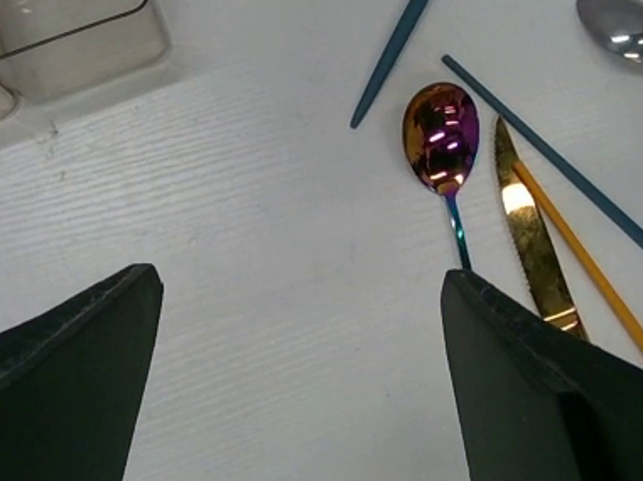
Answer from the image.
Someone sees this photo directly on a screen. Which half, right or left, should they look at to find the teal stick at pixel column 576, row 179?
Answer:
right
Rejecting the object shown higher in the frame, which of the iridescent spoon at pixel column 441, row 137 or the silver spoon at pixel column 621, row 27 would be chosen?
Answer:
the iridescent spoon
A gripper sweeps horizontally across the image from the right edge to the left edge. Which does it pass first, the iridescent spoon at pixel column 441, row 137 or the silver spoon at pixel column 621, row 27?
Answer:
the silver spoon
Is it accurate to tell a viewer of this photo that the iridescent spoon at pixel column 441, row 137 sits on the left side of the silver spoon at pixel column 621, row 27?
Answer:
yes
